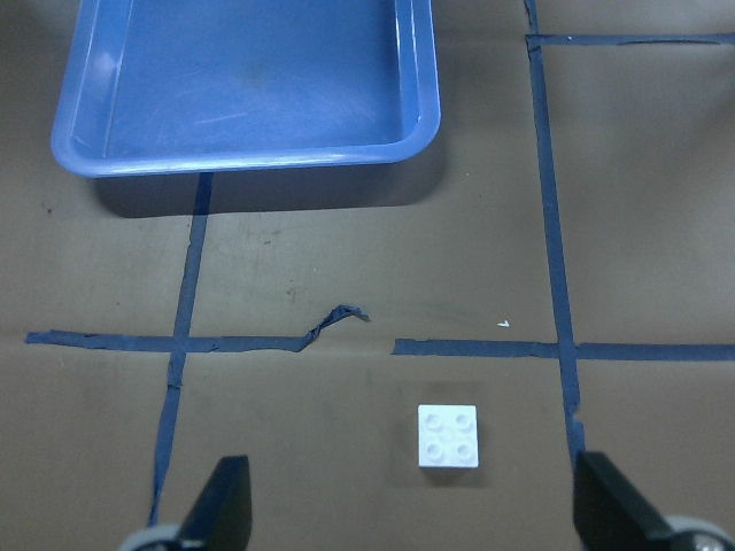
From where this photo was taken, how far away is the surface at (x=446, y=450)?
28.6 cm.
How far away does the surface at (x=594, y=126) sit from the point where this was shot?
37.9 cm.
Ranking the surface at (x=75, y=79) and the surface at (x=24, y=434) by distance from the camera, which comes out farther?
The surface at (x=75, y=79).
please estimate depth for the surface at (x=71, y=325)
34.3 cm.
